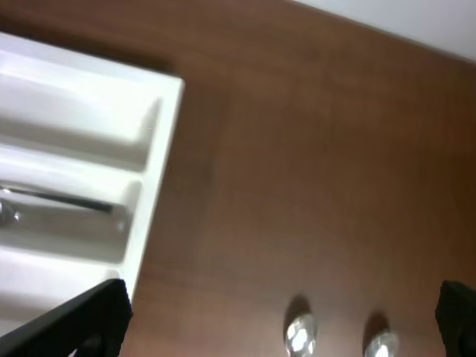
**Question:** How much more forward travel do the fingers need to be level with the long shiny metal handle? Report lengths in centimeters.
**Answer:** 26.5 cm.

**Question:** Test item: indicate whether the long shiny metal handle is located left or right of the gripper.
**Answer:** Left.

